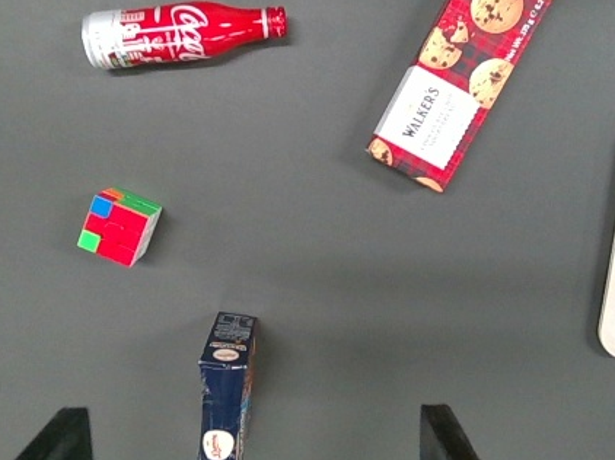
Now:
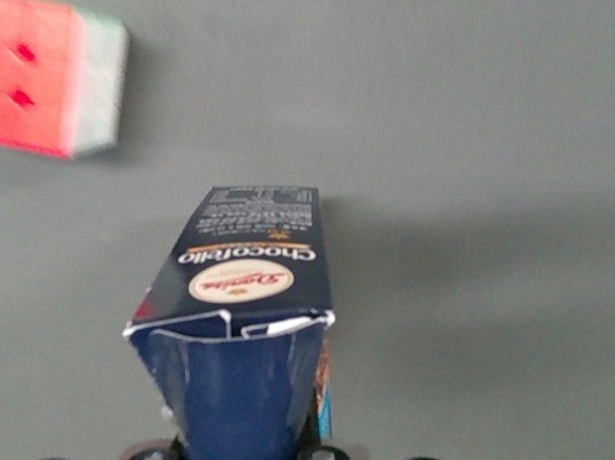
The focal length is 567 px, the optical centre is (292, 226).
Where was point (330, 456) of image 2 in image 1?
on the gripper
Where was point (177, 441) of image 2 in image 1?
on the gripper
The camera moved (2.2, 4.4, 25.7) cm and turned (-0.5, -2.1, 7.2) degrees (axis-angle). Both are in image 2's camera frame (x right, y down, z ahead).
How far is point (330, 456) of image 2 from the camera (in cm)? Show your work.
Same point in image 1: it moves with the camera, so can't triangulate
Estimated depth ≈ 11.6 cm
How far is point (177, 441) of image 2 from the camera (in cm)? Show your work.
Same point in image 1: it moves with the camera, so can't triangulate
Estimated depth ≈ 12.6 cm
